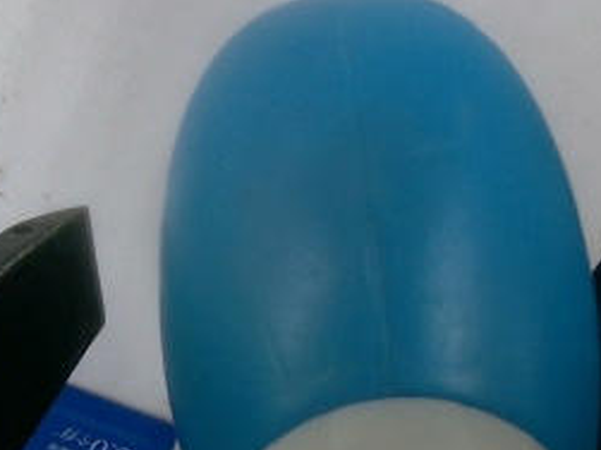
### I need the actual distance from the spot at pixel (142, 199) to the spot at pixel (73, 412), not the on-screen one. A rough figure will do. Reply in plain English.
Estimated: 11 cm.

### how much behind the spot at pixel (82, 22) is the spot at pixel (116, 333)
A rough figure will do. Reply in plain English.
It's 5 cm deeper.

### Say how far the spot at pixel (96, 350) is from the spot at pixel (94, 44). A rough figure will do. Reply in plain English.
I'd say 14 cm.

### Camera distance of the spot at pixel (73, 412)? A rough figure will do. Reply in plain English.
It's 25 cm away.

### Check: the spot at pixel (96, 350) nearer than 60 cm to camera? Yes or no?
Yes.

